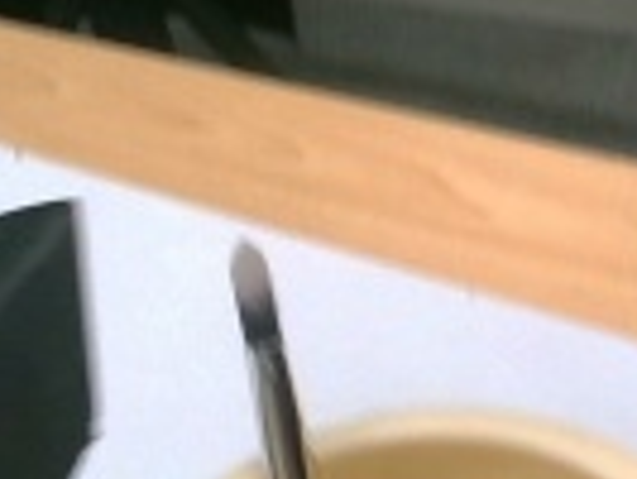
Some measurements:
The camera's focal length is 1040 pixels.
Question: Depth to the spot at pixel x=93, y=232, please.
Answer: 36.4 cm.

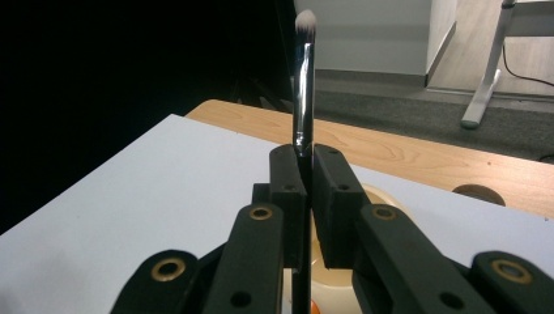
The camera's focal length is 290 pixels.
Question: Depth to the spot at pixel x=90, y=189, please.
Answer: 45.9 cm.

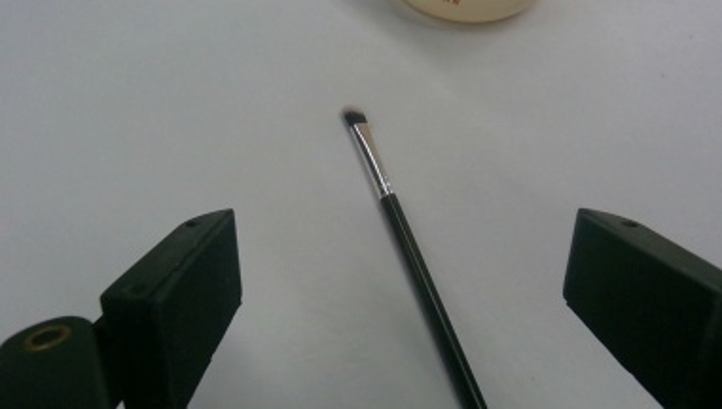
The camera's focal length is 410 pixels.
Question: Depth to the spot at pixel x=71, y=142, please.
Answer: 19.4 cm.

